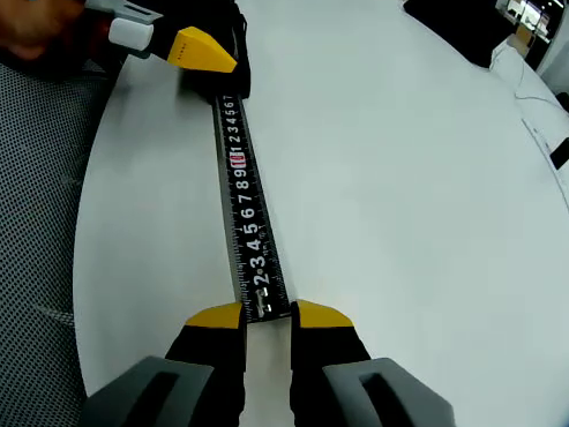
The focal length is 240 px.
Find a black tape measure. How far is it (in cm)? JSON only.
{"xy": [252, 248], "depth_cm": 12.5}
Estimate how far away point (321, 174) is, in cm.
15.6
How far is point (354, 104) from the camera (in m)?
0.187
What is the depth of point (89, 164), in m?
0.169
